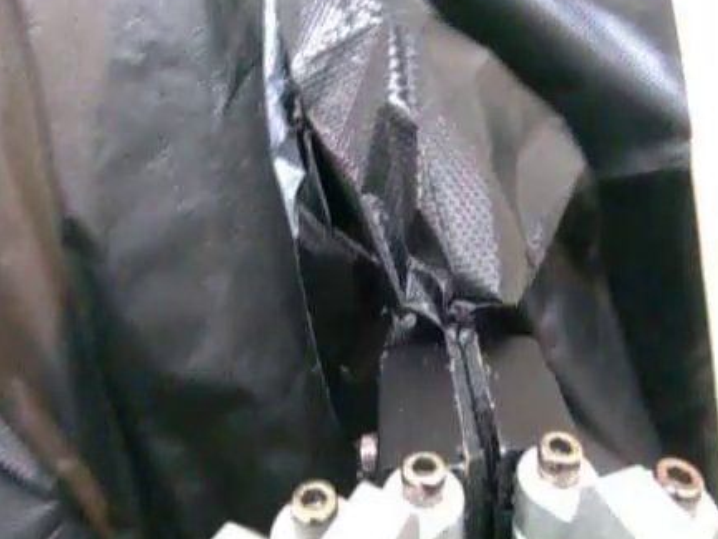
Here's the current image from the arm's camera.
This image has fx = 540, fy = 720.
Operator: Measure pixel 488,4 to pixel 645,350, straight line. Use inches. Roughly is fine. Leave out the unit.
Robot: 4
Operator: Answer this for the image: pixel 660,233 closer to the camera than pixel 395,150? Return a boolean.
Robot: False
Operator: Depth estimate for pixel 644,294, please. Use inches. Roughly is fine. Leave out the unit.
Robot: 7
